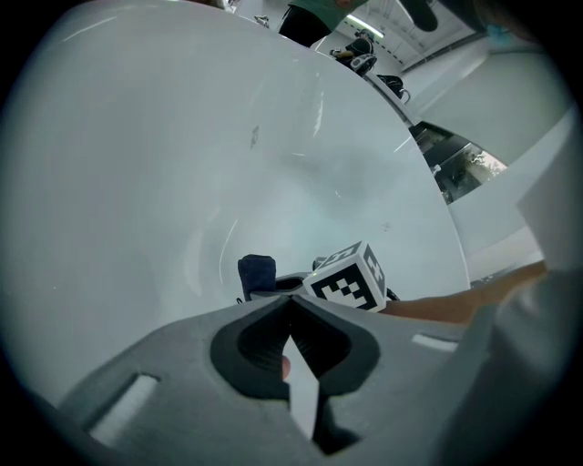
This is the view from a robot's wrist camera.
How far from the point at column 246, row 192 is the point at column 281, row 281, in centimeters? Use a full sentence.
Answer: The distance separating the point at column 281, row 281 and the point at column 246, row 192 is roughly 30.5 cm.
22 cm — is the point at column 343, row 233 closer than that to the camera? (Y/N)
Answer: N
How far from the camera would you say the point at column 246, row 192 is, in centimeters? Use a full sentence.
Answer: The point at column 246, row 192 sits 41.7 cm from the camera.
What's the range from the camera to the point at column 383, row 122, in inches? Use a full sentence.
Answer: Measured from the camera, the point at column 383, row 122 is 22.0 in away.
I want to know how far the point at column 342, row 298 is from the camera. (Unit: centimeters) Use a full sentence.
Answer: In camera coordinates, the point at column 342, row 298 has a depth of 12.8 cm.
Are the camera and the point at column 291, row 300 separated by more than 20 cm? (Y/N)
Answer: N
